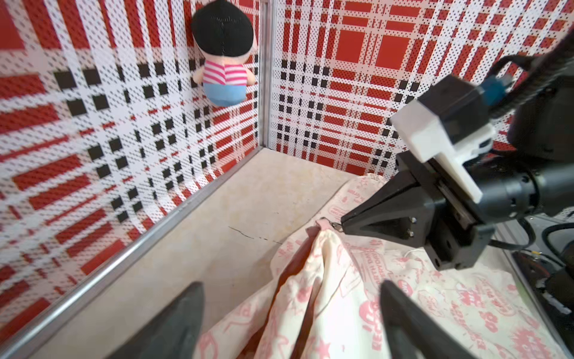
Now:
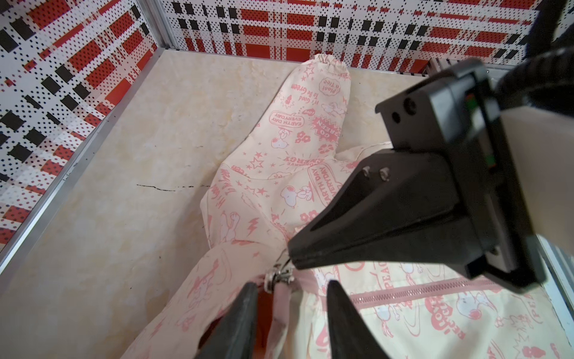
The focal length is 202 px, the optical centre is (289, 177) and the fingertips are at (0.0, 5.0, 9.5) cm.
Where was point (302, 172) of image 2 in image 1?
[355, 255]
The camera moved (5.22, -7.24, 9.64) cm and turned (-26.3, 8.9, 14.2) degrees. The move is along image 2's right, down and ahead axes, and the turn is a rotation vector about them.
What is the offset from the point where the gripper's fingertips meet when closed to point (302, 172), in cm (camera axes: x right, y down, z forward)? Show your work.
Same point in image 1: (355, 255)
Lens distortion: small, but non-square pixels can throw off triangulation
Depth by eye: about 33.8 cm
Right of the camera: about 2.0 cm
Down from the camera: about -0.8 cm
Offset = (right, down, depth) - fingertips = (2.0, -0.8, 33.8) - (0.0, 5.0, 9.5) = (2.0, -5.8, 24.3) cm
Between the fingers? no
